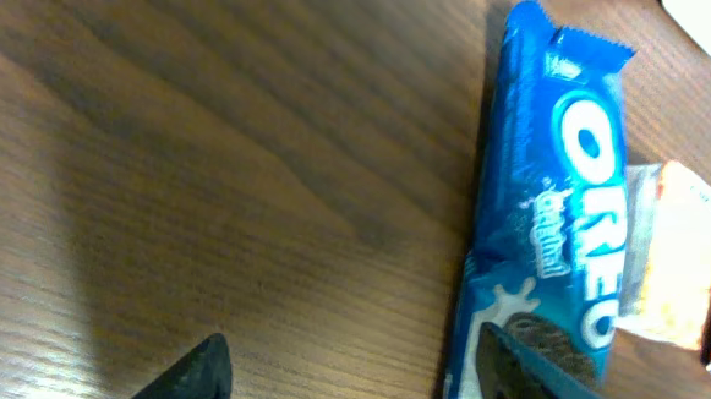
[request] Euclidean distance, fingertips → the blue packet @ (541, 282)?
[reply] 3.3 in
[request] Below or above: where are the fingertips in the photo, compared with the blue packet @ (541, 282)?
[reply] below
